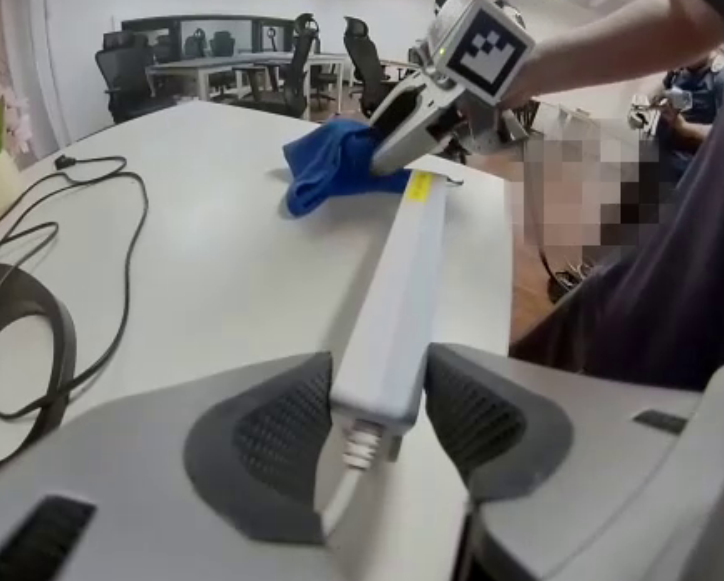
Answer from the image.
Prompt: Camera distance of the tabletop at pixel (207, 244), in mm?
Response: Roughly 194 mm.

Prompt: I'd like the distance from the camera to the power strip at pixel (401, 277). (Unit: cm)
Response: Roughly 13 cm.

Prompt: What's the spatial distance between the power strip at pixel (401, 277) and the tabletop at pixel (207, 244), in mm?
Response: Roughly 168 mm.

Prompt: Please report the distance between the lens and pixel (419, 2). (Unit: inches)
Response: Roughly 96 in.

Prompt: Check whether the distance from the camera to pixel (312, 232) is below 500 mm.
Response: Yep.

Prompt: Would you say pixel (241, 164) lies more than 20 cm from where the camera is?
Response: Yep.

